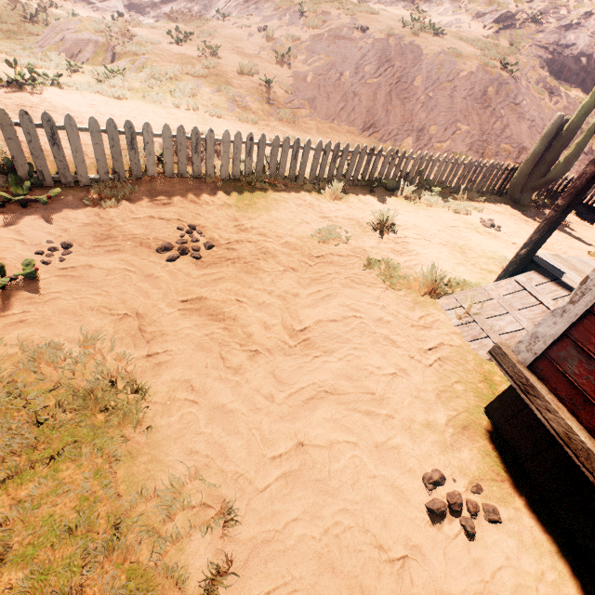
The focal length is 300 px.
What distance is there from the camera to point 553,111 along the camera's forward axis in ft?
47.0

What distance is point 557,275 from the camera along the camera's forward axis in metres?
4.04

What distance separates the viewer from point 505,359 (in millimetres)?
2402

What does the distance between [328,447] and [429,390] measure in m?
1.13

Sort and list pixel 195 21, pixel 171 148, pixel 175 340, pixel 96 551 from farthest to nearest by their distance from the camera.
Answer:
1. pixel 195 21
2. pixel 171 148
3. pixel 175 340
4. pixel 96 551

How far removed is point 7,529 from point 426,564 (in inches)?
101

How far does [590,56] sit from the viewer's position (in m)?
17.0

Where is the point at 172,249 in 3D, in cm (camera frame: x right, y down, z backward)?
(-174, -66, -413)

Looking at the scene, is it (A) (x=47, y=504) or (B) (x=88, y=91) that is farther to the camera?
(B) (x=88, y=91)

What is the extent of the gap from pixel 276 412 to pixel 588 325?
93.1 inches

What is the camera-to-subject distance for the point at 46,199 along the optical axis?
13.0 feet

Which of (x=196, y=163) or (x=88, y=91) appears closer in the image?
(x=196, y=163)

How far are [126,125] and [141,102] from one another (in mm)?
5949

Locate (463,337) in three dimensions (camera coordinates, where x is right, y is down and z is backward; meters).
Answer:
(2.02, 0.48, -3.61)

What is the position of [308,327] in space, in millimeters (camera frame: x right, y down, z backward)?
(123, 347, -3412)

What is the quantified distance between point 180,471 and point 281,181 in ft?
18.0

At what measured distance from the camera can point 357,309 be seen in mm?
3607

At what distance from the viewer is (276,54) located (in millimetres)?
13039

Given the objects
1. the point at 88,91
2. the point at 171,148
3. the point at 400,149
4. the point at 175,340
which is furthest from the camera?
the point at 400,149

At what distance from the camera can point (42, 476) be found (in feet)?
6.31

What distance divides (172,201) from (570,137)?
1049 cm

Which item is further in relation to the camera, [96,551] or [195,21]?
[195,21]

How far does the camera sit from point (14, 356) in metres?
2.48
